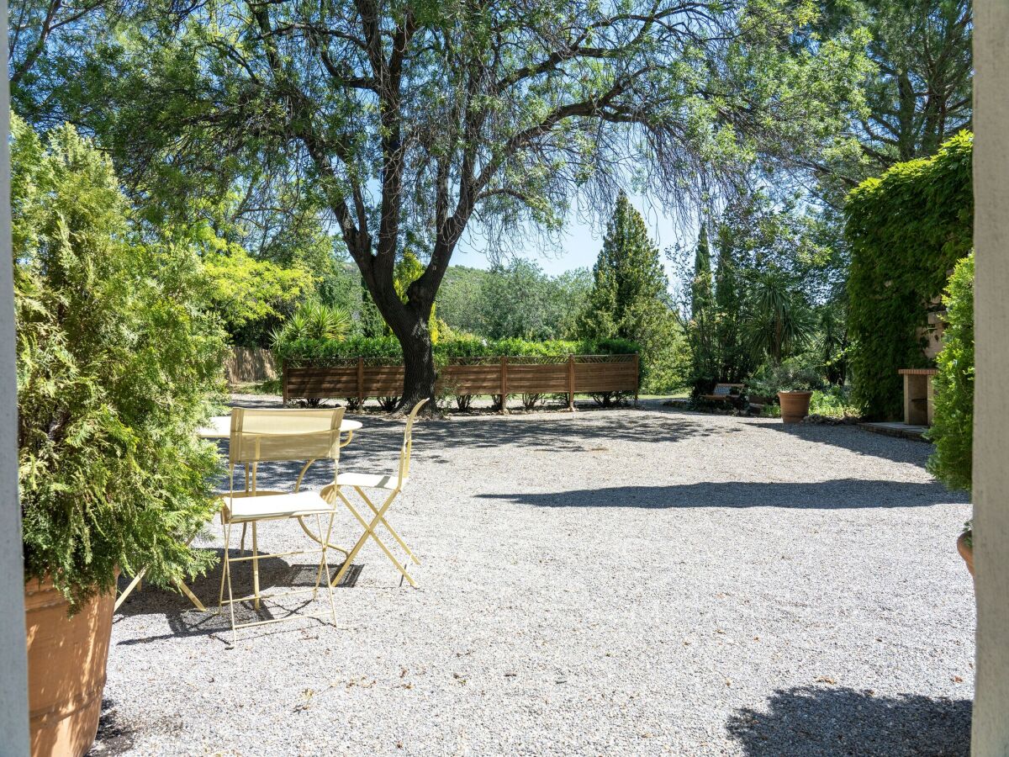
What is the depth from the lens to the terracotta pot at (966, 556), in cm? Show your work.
Opposite edges: (968, 530), (971, 577)
Physical span parallel to the image plane ≈ 14.2 cm
Apparent span = √((971 − 968)² + (577 − 530)²) = 47 px
Focal length ≈ 720 px
Distance = focal length × physical span / apparent span = 720 × 14.2 / 47 = 217.5 cm
